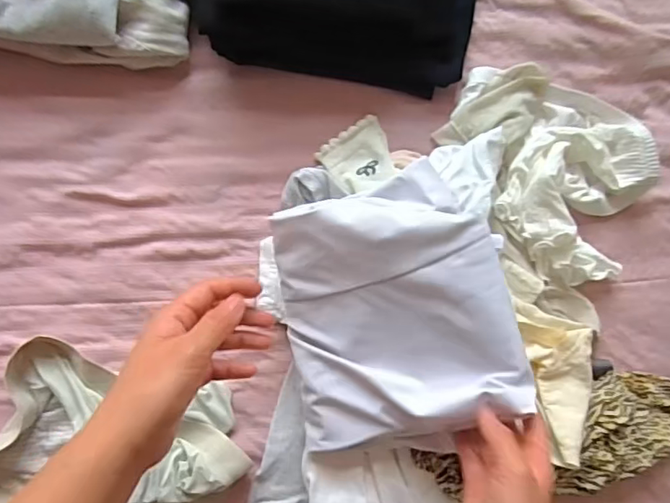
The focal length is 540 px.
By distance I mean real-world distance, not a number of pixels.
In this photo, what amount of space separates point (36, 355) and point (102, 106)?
235mm

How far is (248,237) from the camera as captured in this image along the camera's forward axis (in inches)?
20.84

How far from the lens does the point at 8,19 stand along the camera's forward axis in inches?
18.30

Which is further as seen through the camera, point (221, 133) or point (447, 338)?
point (221, 133)

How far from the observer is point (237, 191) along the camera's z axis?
0.525 metres

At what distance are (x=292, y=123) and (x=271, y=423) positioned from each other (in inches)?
11.55

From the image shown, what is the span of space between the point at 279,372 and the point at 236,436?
0.072m

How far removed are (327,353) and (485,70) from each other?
319 mm

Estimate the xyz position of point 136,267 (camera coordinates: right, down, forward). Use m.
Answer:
(-0.187, 0.015, 0.514)

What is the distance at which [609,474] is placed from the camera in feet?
1.691

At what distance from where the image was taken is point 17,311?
500 millimetres

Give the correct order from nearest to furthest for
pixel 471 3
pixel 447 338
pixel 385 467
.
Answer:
1. pixel 447 338
2. pixel 385 467
3. pixel 471 3

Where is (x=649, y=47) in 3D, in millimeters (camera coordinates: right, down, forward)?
(331, -215, 575)

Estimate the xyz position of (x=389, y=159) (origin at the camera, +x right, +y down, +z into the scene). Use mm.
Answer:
(53, -90, 534)

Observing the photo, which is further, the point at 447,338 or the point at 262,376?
the point at 262,376

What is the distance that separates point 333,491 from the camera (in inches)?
19.36

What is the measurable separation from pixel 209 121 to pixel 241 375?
0.258 m

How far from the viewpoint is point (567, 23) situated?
56.6cm

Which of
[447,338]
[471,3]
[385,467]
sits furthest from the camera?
[471,3]

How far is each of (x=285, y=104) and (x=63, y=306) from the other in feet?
0.938

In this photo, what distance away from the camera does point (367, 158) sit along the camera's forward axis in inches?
20.88

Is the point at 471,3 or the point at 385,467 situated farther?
the point at 471,3

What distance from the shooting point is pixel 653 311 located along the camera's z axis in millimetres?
574
